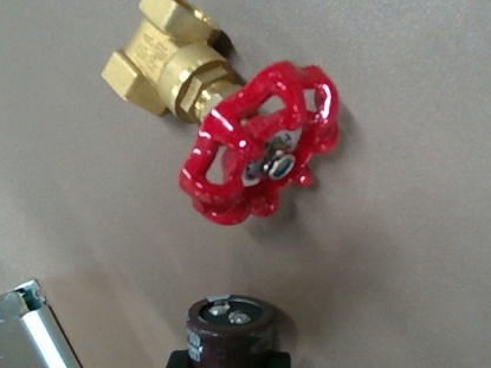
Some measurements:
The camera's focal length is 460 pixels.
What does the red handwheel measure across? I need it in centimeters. 4.8
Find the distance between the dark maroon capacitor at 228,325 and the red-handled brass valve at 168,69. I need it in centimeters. 8.1
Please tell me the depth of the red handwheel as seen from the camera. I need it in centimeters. 12.4
